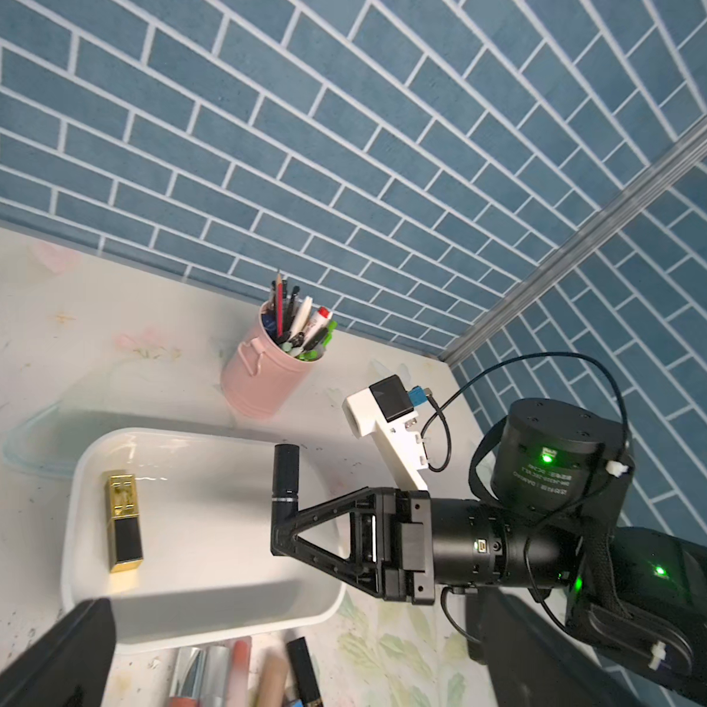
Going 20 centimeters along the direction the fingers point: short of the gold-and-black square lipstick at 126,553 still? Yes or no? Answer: no
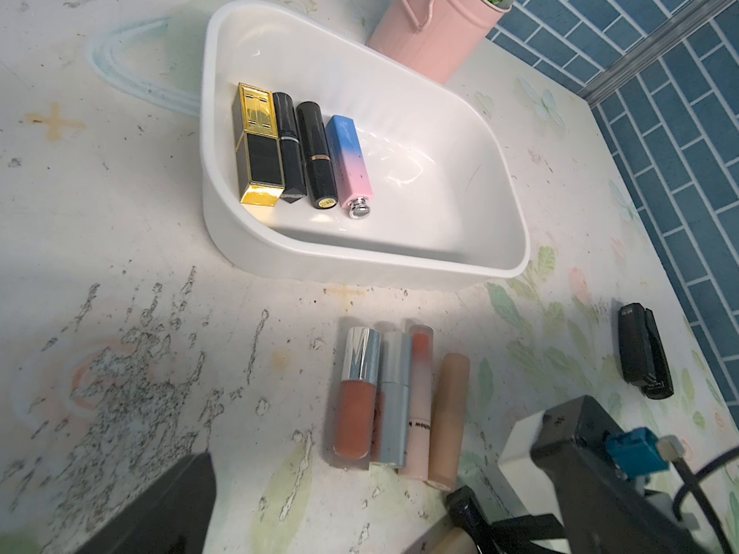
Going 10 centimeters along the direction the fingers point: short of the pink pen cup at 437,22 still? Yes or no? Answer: yes
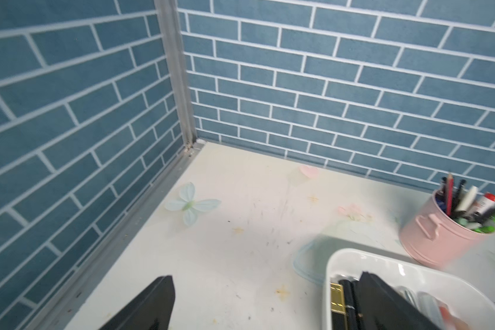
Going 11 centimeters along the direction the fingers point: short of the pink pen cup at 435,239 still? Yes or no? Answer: yes
